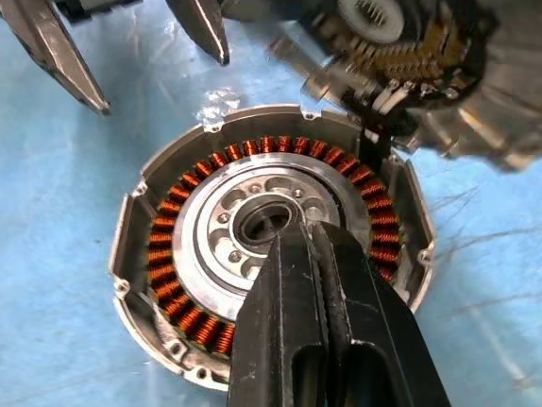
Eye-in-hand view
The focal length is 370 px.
From this vantage point, how far off is pixel (304, 314)? Use millimeters. Leave out the unit.
61
What distance separates pixel (309, 261) from the camera? Use millimeters. Leave out the unit.
74
Say the depth of pixel (523, 8). Use millimeters. Leave out the unit.
61
Estimate the camera's range to pixel (427, 42). Use millimeters. Leave out the unit.
83
